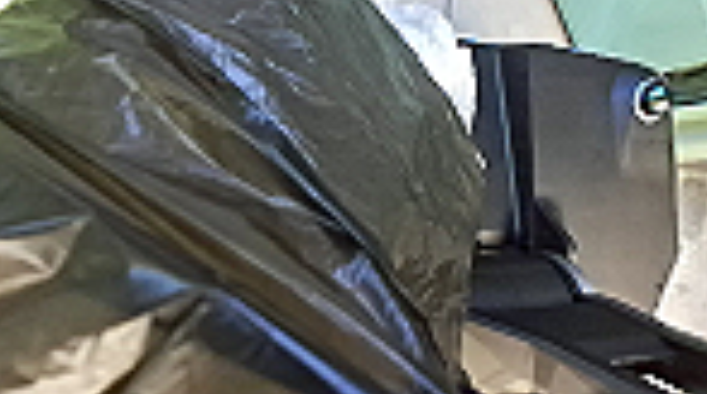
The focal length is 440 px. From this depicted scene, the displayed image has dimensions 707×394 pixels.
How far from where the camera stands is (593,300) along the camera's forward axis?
37.8 centimetres

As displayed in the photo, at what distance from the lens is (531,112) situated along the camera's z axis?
497mm

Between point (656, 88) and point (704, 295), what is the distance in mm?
731

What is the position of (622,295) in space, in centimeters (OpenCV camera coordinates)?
(33.1, 12.1, 52.7)

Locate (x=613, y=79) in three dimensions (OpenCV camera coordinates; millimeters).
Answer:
(317, -144, 527)

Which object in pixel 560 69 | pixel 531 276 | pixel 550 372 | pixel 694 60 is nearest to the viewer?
pixel 550 372

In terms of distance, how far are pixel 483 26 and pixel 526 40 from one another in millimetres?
95

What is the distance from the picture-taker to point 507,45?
0.529 metres

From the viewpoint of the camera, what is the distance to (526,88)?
50.3 centimetres

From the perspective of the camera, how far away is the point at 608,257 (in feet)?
1.706

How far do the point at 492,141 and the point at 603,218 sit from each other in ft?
0.534

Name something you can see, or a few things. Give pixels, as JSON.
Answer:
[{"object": "black trash bag", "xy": [281, 156]}]

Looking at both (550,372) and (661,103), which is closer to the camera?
(550,372)

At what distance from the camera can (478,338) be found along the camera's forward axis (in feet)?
1.023

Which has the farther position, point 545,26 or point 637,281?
point 545,26

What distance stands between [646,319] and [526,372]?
0.403 ft

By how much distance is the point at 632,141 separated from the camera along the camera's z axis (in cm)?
53.4

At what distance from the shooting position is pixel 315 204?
146 mm
